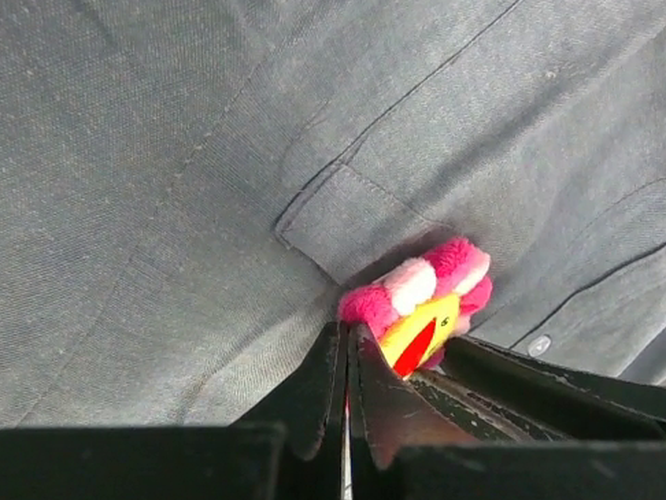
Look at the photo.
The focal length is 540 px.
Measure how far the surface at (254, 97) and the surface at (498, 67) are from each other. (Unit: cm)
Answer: approx. 6.8cm
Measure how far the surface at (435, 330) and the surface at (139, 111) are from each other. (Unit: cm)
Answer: approx. 11.1cm
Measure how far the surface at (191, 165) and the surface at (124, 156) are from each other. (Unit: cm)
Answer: approx. 1.2cm
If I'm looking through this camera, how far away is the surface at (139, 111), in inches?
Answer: approx. 3.6in
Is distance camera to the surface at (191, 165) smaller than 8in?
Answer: yes
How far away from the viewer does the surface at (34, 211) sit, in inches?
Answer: approx. 3.7in
